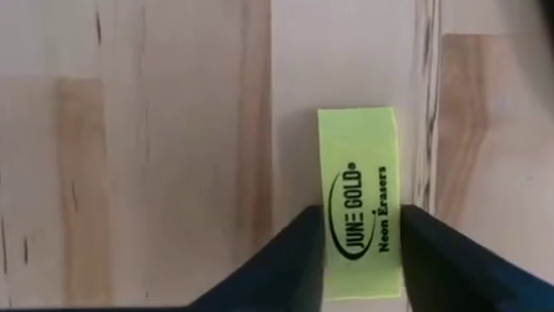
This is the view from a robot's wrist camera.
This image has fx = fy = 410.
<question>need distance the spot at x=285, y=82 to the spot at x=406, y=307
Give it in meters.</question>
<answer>I get 0.064 meters.</answer>
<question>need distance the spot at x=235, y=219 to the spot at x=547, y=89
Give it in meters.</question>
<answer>I get 0.082 meters.</answer>
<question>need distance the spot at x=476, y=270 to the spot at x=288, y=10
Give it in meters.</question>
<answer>I get 0.067 meters.</answer>
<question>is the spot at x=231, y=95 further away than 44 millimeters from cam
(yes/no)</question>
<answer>yes</answer>
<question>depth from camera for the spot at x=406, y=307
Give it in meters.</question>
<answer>Its depth is about 0.100 meters.</answer>
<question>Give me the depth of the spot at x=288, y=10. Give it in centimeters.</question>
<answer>Around 9.2 centimeters.</answer>
